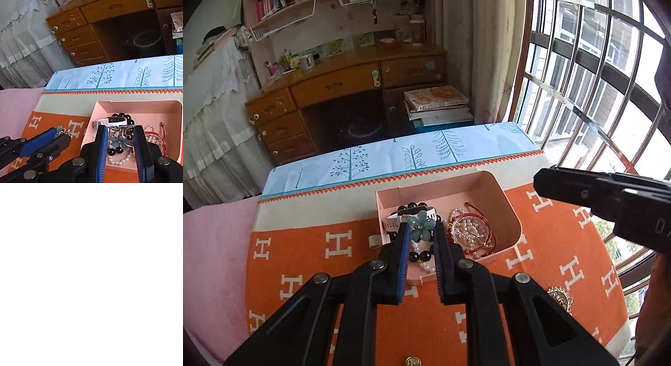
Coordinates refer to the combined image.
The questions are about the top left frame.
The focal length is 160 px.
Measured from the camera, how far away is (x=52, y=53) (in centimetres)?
140.7

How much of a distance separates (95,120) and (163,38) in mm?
906

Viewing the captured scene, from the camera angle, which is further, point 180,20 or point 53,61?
point 53,61

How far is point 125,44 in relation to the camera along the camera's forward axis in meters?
1.314

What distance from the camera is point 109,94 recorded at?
0.411 m

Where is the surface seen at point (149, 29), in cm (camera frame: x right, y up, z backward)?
(47.2, 52.2, -121.2)

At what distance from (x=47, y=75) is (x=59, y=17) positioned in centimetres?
64.6

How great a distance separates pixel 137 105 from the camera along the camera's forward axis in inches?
12.03

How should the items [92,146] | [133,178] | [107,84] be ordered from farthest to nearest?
[107,84] > [133,178] > [92,146]

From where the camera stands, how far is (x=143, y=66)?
1.362 ft

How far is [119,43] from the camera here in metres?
1.373

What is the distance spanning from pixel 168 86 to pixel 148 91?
4.9 centimetres

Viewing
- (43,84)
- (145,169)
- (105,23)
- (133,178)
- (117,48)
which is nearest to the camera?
(145,169)

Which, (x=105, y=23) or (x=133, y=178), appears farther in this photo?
(x=105, y=23)

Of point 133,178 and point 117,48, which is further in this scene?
point 117,48

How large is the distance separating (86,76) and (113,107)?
20.3cm

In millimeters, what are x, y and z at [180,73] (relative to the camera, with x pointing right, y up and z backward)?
(211, 45, -339)

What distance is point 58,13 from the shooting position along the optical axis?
3.619ft

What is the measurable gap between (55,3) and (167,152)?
1.509 metres

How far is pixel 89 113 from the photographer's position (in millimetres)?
405

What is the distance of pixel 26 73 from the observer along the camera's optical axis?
1.698 meters

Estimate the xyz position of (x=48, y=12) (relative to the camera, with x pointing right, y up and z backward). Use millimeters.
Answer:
(-413, 703, -1293)

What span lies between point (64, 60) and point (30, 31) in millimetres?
435
